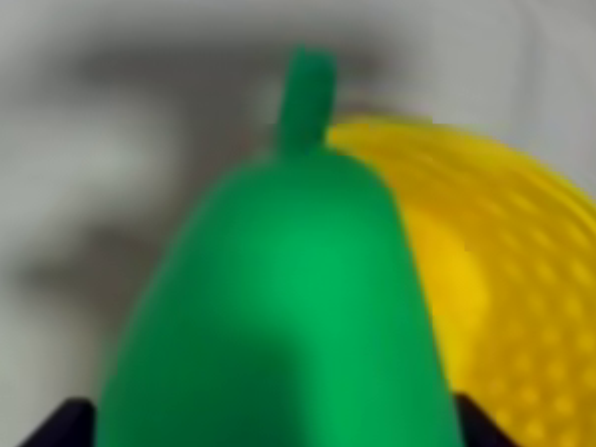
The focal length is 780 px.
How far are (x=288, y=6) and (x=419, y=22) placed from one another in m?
0.067

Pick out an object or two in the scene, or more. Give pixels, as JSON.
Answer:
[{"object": "pear", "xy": [282, 350]}]

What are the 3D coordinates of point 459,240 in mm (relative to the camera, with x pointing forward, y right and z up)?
(369, 78, -8)

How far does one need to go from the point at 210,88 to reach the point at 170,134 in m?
0.028

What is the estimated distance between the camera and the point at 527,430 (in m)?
0.330

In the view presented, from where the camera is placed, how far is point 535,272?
0.344 meters

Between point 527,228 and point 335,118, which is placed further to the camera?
point 335,118

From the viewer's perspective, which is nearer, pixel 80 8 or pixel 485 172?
pixel 485 172

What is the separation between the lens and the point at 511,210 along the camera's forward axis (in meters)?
0.320

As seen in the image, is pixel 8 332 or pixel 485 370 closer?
pixel 8 332

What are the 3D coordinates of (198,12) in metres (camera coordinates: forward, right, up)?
(0.355, -0.047, 0.099)

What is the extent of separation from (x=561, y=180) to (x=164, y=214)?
174 millimetres

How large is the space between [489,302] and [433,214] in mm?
53

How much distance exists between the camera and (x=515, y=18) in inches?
15.33

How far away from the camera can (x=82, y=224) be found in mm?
342

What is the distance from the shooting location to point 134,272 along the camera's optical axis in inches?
13.58

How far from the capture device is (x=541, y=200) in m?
0.297

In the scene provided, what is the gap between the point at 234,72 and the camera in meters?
0.358
